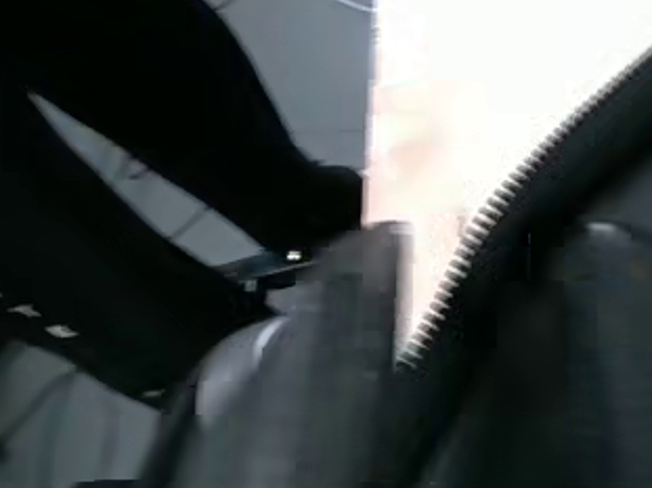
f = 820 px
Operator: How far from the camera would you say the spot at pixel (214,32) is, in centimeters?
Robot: 86.5 cm.
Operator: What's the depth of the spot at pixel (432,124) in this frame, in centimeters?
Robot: 21.1 cm.
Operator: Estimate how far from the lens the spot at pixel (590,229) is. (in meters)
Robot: 0.088 m.
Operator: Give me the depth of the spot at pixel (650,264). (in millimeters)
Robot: 79 mm.
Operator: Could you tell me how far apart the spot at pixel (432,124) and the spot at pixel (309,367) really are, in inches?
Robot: 5.8 in.
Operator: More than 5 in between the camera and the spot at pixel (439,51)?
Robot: Yes.
